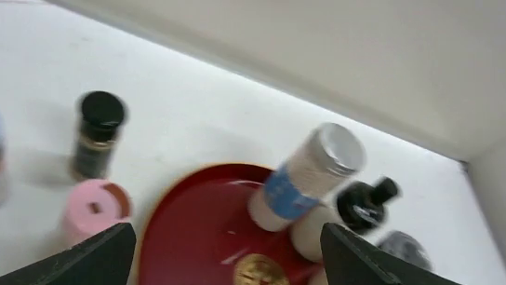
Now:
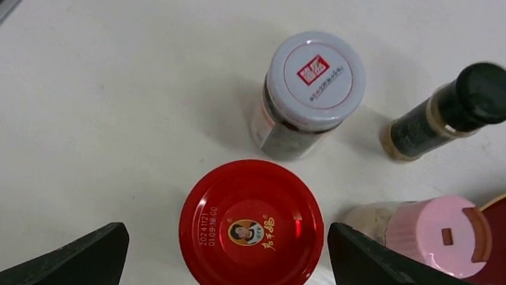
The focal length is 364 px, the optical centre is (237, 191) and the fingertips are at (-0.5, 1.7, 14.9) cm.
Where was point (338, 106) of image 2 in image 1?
out of view
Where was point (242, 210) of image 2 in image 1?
out of view
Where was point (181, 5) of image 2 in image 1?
out of view
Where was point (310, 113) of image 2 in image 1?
out of view
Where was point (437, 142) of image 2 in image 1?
[105, 158]
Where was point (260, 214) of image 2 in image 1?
out of view
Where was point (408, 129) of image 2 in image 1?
[80, 157]
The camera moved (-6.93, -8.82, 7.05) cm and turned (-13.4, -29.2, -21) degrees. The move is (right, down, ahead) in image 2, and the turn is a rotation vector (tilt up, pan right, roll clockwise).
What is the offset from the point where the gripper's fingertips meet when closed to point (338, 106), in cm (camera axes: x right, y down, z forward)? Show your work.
Match in image 1: out of view, so can't triangulate
Depth by eye ≈ 22.0 cm
Right of the camera = (x - centre x) × depth / focal length = (338 - 237) × 22.0 / 364 = 6.1 cm
Down from the camera = (y - centre y) × depth / focal length = (106 - 191) × 22.0 / 364 = -5.1 cm
From the fingertips = (right, down, depth) - fingertips = (6.1, -5.1, 22.0) - (-0.5, 1.7, 14.9) = (6.6, -6.8, 7.1) cm
Between the fingers? no
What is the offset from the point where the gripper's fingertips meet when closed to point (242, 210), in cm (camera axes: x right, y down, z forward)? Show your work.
Match in image 1: out of view, so can't triangulate
Depth by eye ≈ 16.4 cm
Right of the camera = (x - centre x) × depth / focal length = (242 - 237) × 16.4 / 364 = 0.2 cm
Down from the camera = (y - centre y) × depth / focal length = (210 - 191) × 16.4 / 364 = 0.9 cm
From the fingertips = (right, down, depth) - fingertips = (0.2, 0.9, 16.4) - (-0.5, 1.7, 14.9) = (0.7, -0.8, 1.5) cm
Between the fingers? no
